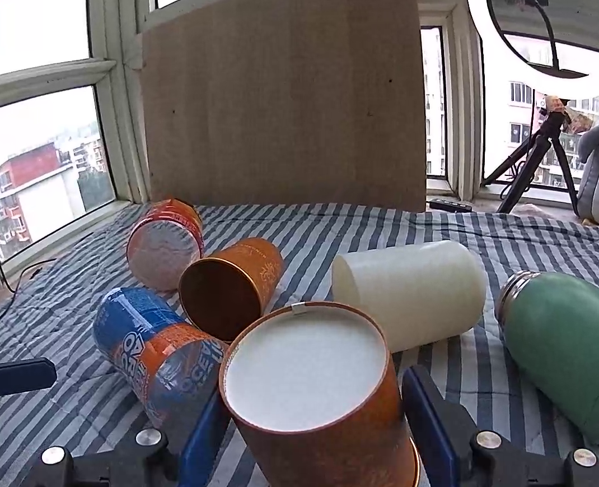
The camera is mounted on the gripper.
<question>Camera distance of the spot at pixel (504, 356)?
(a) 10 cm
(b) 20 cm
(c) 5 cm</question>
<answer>b</answer>
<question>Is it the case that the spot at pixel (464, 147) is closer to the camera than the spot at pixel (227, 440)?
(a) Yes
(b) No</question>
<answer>b</answer>
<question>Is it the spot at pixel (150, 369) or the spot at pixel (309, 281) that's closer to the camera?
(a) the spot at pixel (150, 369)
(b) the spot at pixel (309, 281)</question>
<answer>a</answer>
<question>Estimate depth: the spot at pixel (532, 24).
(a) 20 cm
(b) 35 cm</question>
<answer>b</answer>
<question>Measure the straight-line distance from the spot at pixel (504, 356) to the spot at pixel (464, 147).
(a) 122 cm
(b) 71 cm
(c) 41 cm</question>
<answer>c</answer>
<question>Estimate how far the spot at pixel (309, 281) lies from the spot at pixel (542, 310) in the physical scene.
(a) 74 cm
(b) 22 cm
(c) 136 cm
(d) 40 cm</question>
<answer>b</answer>
